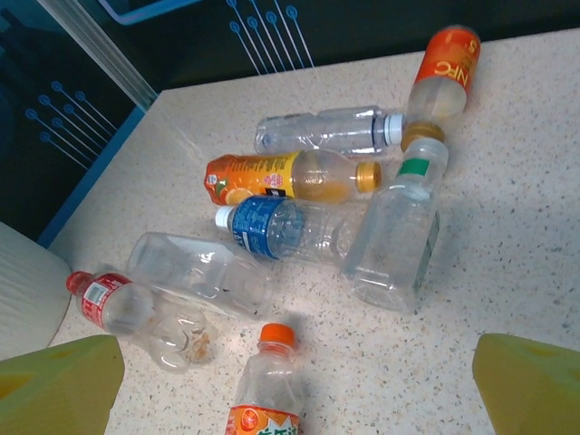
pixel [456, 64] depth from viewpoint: 36.2 cm
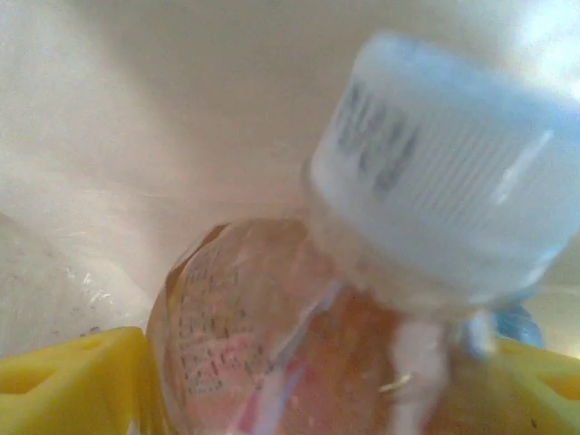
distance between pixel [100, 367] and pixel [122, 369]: 1.0 cm
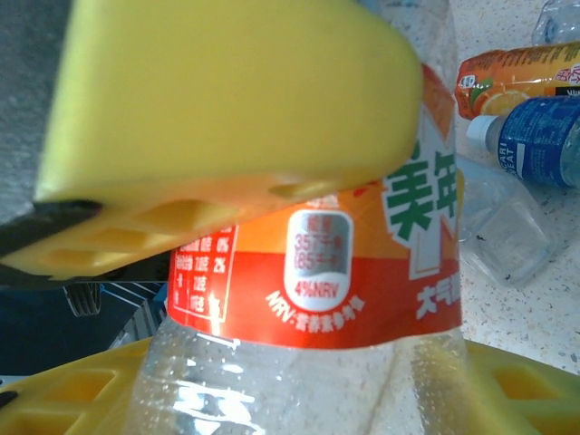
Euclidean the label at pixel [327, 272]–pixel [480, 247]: 19.6 cm
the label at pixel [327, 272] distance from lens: 5.4 cm
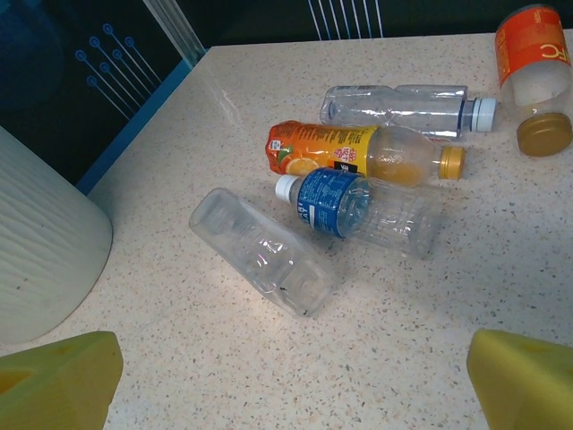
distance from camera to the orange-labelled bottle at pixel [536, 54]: 32.1 cm
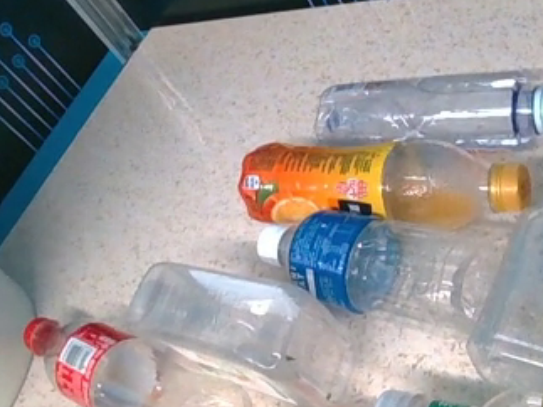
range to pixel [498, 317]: 36.0 cm
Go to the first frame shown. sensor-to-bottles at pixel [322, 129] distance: 40.6 cm
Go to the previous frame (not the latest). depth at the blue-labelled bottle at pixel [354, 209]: 31.3 cm
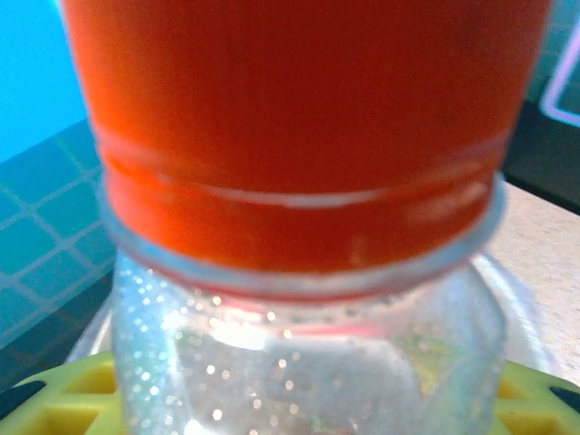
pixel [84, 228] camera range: 23.6 cm
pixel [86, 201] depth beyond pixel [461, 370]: 15.4 cm
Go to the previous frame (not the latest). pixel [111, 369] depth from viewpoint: 46.4 cm
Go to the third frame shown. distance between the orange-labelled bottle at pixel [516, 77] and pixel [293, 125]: 32.7 cm
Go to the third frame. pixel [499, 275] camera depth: 23.7 cm
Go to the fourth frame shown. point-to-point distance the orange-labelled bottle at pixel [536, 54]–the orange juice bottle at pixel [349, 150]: 19.1 cm
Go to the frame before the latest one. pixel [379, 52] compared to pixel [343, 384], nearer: pixel [343, 384]
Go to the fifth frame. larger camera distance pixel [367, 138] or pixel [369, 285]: pixel [367, 138]
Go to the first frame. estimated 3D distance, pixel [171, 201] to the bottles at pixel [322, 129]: 25.7 cm
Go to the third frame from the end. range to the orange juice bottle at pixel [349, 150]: 34.5 cm
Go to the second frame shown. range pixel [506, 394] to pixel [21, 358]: 9.8 cm
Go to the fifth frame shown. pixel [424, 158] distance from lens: 45.0 cm
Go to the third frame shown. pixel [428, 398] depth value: 6.5 cm
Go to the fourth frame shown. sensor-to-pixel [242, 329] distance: 34.7 cm
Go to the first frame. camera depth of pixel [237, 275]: 30.3 cm
